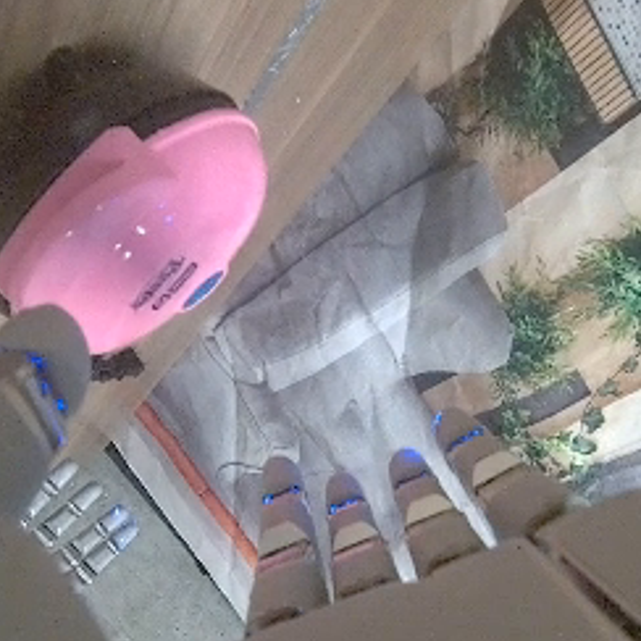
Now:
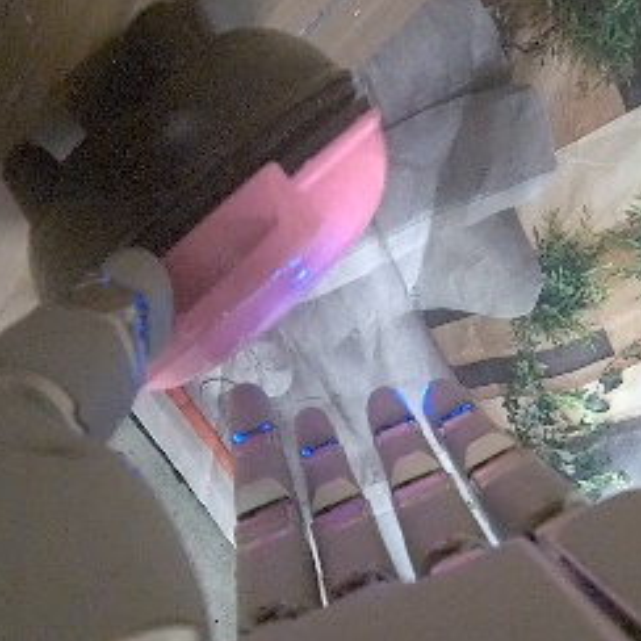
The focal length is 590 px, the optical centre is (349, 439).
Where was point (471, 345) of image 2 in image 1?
[460, 402]
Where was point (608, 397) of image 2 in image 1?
[593, 438]
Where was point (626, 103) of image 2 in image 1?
[559, 164]
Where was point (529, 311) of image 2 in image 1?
[505, 361]
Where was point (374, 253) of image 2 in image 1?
[362, 328]
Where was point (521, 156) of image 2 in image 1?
[476, 221]
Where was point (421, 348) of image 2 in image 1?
[416, 412]
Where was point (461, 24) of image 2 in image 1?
[412, 121]
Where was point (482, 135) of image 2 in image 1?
[442, 209]
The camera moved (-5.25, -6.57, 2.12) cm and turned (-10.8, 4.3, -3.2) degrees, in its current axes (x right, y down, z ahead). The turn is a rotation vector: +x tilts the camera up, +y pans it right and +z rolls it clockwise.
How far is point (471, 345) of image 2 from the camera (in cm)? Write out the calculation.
Same point in image 1: (460, 402)
Lens distortion: small, but non-square pixels can throw off triangulation
Depth by eye ≈ 66.0 cm
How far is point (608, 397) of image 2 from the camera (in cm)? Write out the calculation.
Same point in image 1: (593, 438)
Lens distortion: small
With the camera's turn undone = (593, 438) rotated by (10.8, -4.3, 3.2) degrees = (549, 339)
Disparity in x = 549 − 608 = -59 px
Pixels from centre = 549 − 349 = 200 px
Depth = (focal length × move right − pixels from centre × move ahead) / disparity = (590 × (-5.25) − 200 × 2.12) / (-59) = (-3097.5 − 424) / (-59) = -3521.5 / (-59) = 59.7 cm
